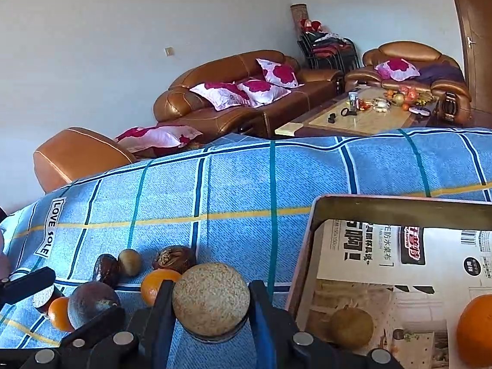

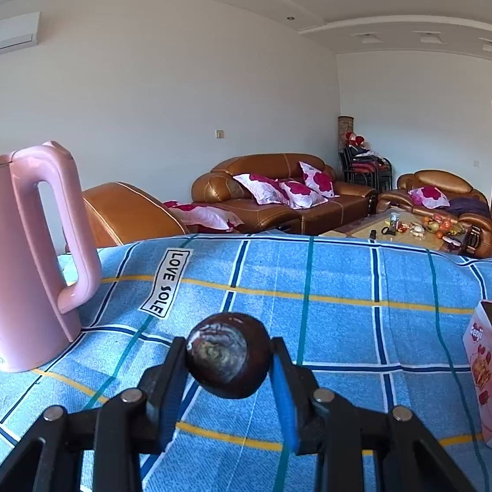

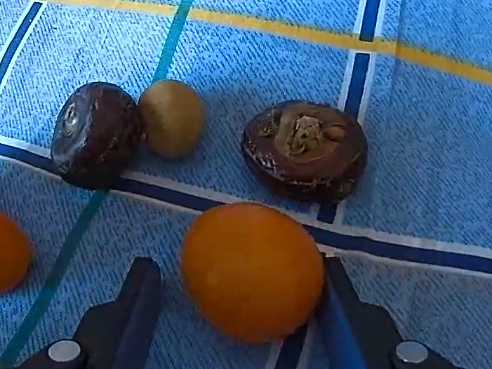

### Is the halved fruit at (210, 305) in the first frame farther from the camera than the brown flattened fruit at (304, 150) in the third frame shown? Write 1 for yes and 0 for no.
0

